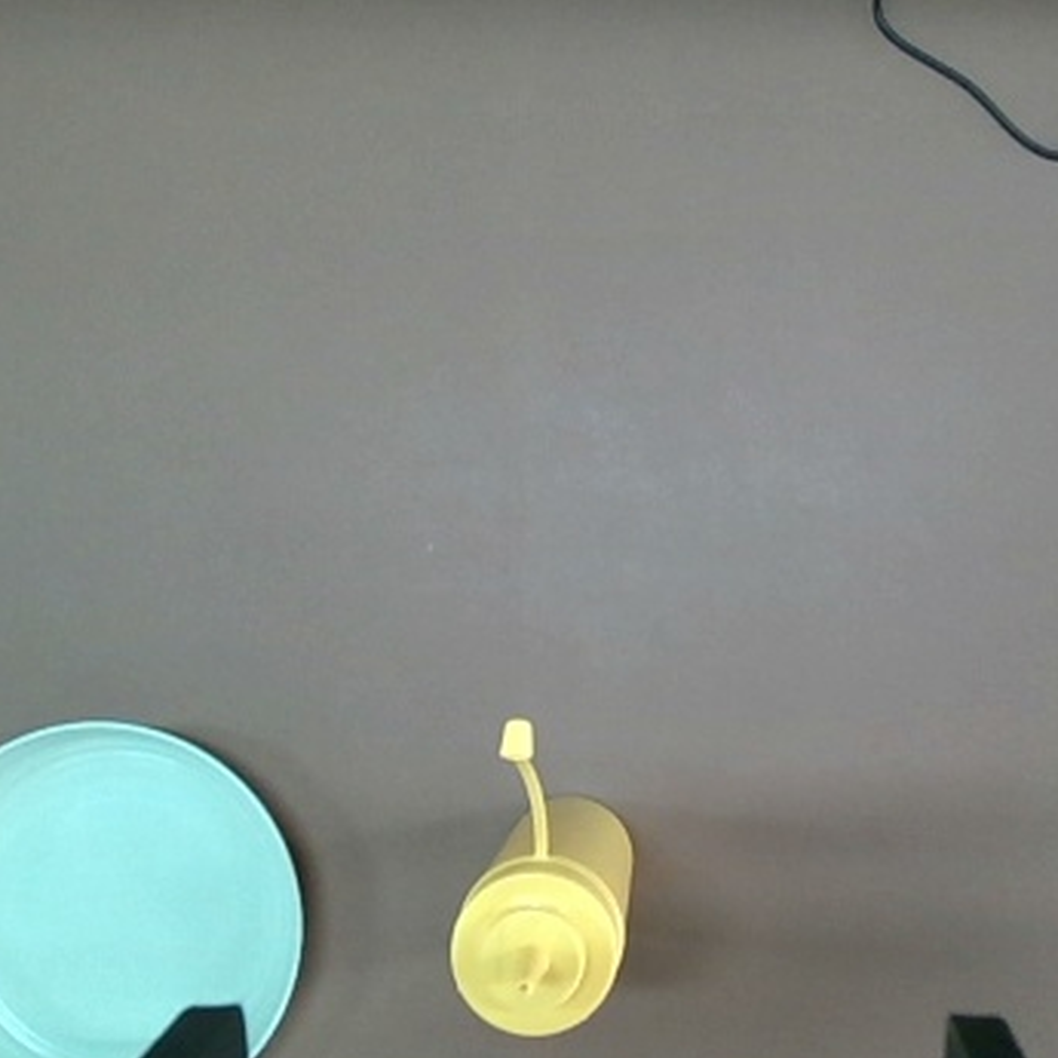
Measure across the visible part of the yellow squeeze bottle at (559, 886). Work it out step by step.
Physical span: about 5.4 cm
Opposite edges: (489, 869), (629, 904)
Apparent span = sqrt((629 - 489)^2 + (904 - 869)^2) = 144 px
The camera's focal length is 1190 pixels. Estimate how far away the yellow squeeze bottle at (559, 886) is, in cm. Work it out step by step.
Distance = focal length * physical span / apparent span = 1190 * 5.4 / 144 = 44.6 cm
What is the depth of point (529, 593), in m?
0.596
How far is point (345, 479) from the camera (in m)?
0.597
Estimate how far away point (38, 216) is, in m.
0.597
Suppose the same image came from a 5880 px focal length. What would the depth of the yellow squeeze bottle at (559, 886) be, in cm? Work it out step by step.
Distance = focal length * physical span / apparent span = 5880 * 5.4 / 144 = 220.5 cm
